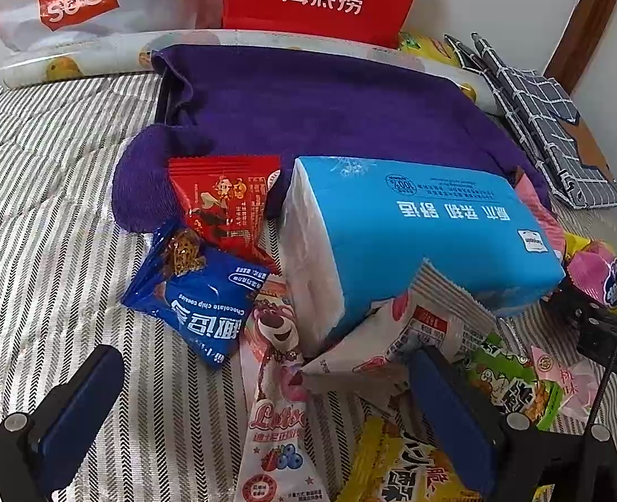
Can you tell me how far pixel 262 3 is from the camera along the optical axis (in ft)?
1.049

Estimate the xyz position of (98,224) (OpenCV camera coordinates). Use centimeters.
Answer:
(-12.5, -1.6, 17.9)

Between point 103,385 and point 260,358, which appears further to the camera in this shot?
point 260,358

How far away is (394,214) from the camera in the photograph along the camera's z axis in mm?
148

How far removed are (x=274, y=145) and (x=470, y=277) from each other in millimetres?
172

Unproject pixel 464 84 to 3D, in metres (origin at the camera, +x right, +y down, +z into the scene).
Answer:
(0.217, -0.221, 0.392)

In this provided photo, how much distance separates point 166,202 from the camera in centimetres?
17.2

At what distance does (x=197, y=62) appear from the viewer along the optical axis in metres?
0.281

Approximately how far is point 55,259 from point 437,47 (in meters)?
0.557

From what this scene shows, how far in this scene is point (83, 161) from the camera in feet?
0.683

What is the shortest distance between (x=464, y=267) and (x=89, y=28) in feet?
1.298

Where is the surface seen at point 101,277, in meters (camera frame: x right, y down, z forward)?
(-0.110, 0.015, 0.160)

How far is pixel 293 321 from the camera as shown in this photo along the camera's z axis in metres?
0.158

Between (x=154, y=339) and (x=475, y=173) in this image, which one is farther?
(x=475, y=173)

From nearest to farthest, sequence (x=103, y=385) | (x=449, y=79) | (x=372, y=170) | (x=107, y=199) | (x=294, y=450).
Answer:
(x=103, y=385)
(x=294, y=450)
(x=372, y=170)
(x=107, y=199)
(x=449, y=79)

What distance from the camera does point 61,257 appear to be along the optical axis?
6.26 inches

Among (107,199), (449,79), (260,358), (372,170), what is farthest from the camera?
(449,79)

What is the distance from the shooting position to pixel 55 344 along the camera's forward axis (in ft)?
0.431

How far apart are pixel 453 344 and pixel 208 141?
8.07 inches

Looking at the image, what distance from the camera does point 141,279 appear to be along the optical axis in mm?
151

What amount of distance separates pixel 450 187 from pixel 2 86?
0.436 meters

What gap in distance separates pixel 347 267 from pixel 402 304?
0.029 metres

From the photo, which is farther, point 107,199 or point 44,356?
point 107,199
